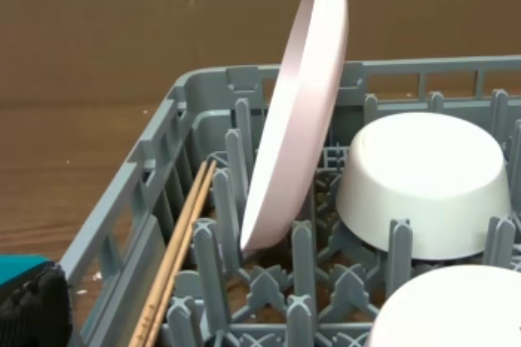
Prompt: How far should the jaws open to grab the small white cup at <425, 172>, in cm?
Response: 10.3 centimetres

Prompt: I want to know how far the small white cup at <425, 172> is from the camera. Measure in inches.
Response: 11.4 inches

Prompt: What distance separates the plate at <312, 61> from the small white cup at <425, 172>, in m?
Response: 0.110 metres

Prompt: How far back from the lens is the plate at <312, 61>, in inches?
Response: 9.0 inches

